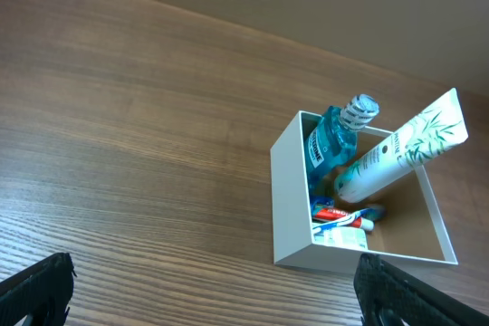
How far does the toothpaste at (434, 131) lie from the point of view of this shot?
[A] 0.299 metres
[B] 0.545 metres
[A] 0.299 metres
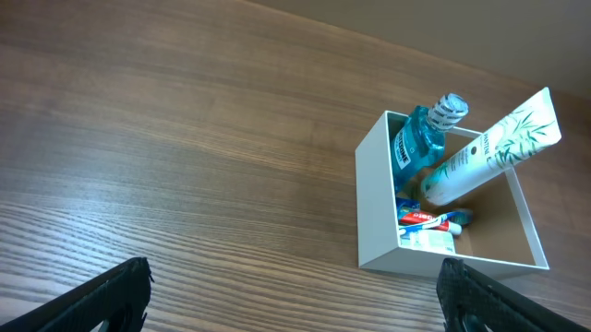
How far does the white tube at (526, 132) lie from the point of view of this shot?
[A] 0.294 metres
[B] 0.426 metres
[A] 0.294 metres
